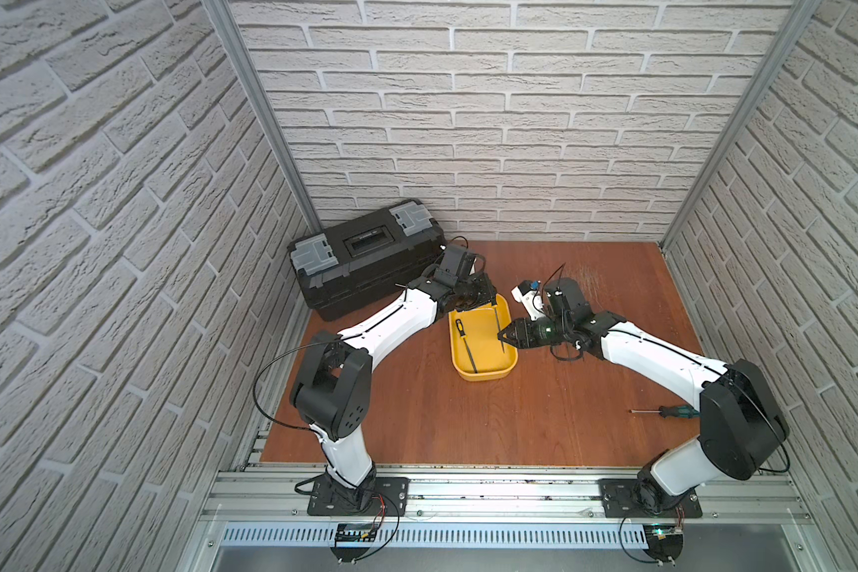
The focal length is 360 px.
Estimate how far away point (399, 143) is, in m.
0.996
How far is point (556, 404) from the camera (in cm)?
88.8
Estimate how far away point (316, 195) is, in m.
1.127
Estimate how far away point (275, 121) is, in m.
0.928
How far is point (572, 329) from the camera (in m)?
0.677
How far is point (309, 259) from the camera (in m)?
0.942
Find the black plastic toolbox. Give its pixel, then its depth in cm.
(338, 271), 92.9 cm
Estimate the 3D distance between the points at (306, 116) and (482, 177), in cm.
49.7
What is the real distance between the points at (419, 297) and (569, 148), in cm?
65.6
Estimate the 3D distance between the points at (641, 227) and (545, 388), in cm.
67.1
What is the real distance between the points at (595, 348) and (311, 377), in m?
0.454
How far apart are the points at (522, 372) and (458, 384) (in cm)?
16.8
